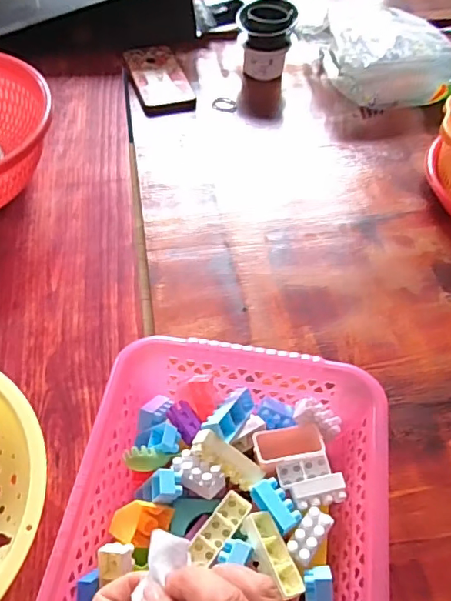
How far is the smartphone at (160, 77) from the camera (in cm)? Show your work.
Edges: (145, 48), (172, 113)
Physical size across the view ≈ 10.4 cm
Apparent size = √((172 − 145)² + (113 − 48)²) = 70 px
Focal length ≈ 520 px
Depth = focal length × physical size ÷ apparent size = 520 × 10.4 ÷ 70 = 77.3 cm
